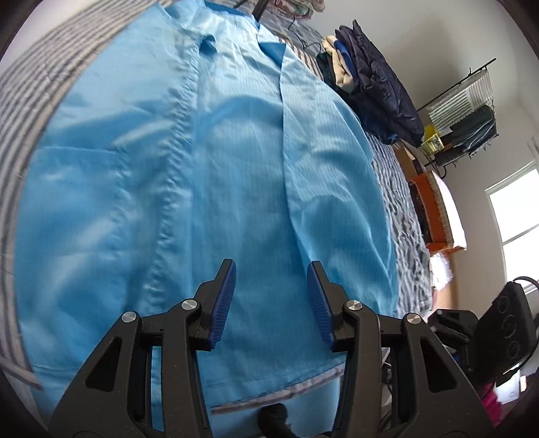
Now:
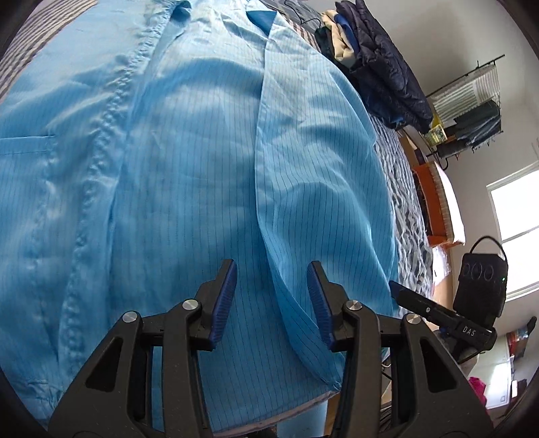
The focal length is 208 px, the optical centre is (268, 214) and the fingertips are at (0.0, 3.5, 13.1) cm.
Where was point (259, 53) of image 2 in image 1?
[275, 86]
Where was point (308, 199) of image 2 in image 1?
[324, 207]
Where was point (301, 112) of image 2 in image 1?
[313, 139]
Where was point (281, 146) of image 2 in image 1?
[301, 168]
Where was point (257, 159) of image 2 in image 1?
[286, 178]
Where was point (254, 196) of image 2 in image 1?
[286, 205]
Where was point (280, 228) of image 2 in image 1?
[306, 228]
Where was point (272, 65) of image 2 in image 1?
[287, 97]
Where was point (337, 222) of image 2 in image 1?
[345, 224]
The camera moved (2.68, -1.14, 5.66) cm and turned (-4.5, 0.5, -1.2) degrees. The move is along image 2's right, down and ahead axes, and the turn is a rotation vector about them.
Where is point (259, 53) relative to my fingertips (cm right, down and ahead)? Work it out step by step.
Same point in image 1: (275, 86)
Lens distortion: too large to triangulate
Estimated depth ≈ 21.5 cm
Right of the camera ≈ -1.2 cm
Down from the camera ≈ -21.3 cm
From the fingertips = (right, down, depth) - fingertips = (-1.2, -21.3, 21.5) - (0.0, 3.5, 13.1) = (-1.2, -24.8, 8.4) cm
Between the fingers? no
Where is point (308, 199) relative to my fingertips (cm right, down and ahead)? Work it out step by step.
Same point in image 1: (324, 207)
Lens distortion: small
Corrected for the turn = (324, 207) rotated by (4.5, -0.5, 1.2) degrees = (323, 192)
Shift in x = 323 - 308 = 15 px
Pixels from centre = 323 - 268 = 55 px
Depth = (focal length * move right - pixels from centre * move ahead) / shift = (208 * 2.68 - 55 * 5.66) / 15 = (557.44 - 311.3) / 15 = 246.14 / 15 = 16.4 cm
Right of the camera = (x - centre x) * depth / focal length = (308 - 268) * 16.4 / 208 = 3.2 cm
Down from the camera = (y - centre y) * depth / focal length = (199 - 214) * 16.4 / 208 = -1.2 cm
From the fingertips = (right, down, depth) - fingertips = (3.2, -1.2, 16.4) - (0.0, 3.5, 13.1) = (3.2, -4.7, 3.3) cm
Between the fingers? no
